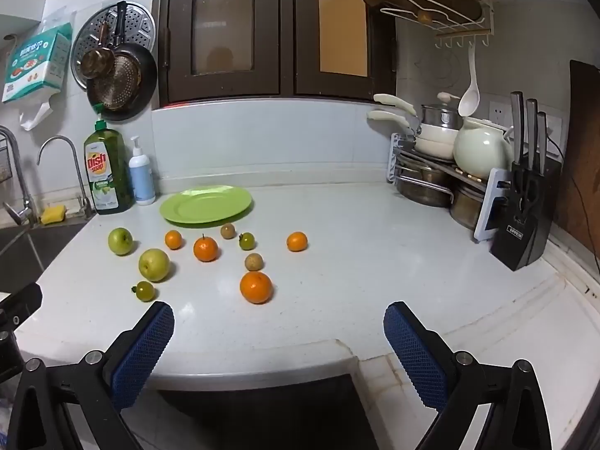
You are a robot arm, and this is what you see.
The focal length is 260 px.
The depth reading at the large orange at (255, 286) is 310 mm.
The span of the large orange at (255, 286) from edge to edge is 41 mm.
